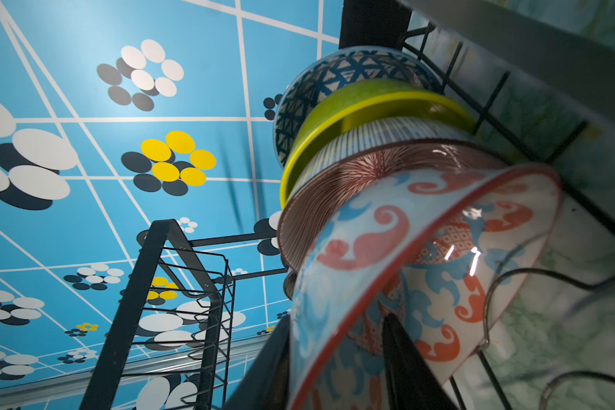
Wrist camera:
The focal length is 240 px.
**Depth to the blue-and-white patterned bowl @ 357,63, please.**
12.4 centimetres

**Along the gripper frame's vertical axis, how far is the blue-and-white patterned bowl @ 357,63 from where the gripper points?**
8.8 centimetres up

**Sideways distance, fingertips to the blue-and-white patterned bowl @ 357,63?**
1.2 centimetres to the right

